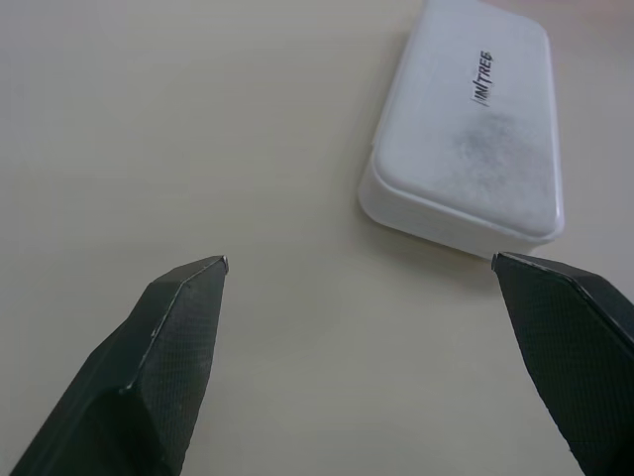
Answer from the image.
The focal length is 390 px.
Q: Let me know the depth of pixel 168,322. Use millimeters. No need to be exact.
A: 65
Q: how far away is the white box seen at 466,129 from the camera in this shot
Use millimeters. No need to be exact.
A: 162
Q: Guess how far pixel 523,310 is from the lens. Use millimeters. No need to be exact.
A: 86
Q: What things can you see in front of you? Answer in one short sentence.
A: I can see a white rounded case with dark lettering on a pale surface, plus my two dark gripper fingers.
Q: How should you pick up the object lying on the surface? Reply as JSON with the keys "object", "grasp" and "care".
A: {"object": "white case with rounded corners", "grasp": "turn the gripper to line up with the case and close the fingers on its two long sides", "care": "squeeze gently and keep it level, as it may have a lid that could open"}
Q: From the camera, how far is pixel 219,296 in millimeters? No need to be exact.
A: 94
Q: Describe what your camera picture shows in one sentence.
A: A smudged white case with rounded corners lies on a plain light surface, beyond the two dark textured fingers of my open gripper.
